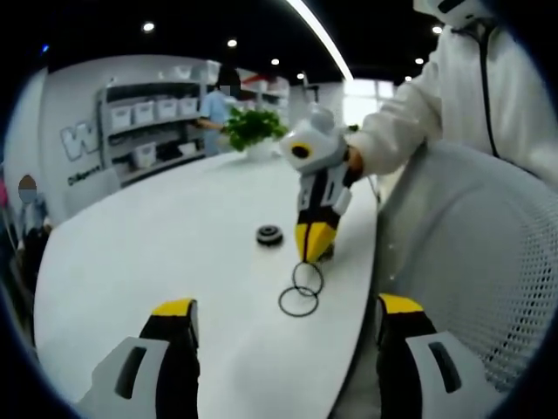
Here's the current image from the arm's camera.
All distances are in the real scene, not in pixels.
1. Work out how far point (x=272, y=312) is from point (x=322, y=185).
0.174 m
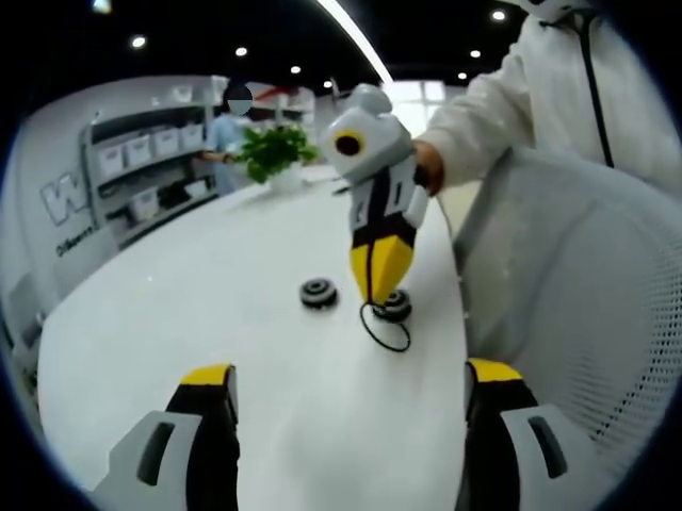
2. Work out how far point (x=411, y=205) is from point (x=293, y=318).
0.170 m
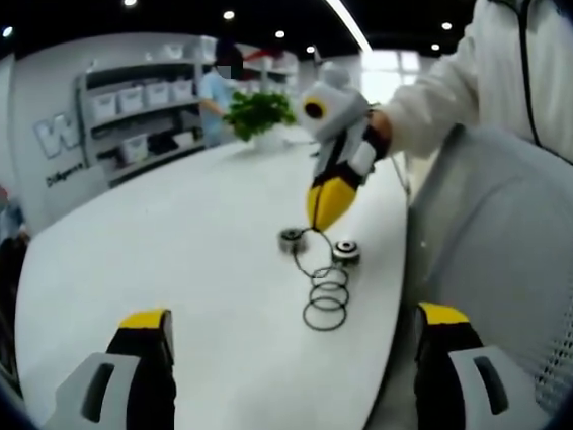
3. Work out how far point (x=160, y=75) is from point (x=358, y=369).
3.015 m
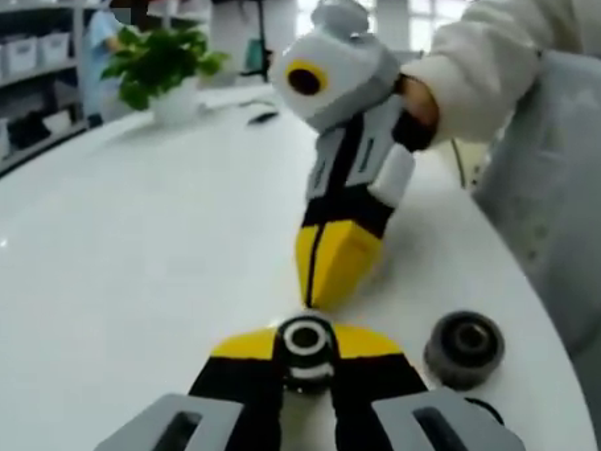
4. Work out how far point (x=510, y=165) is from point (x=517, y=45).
0.126 m
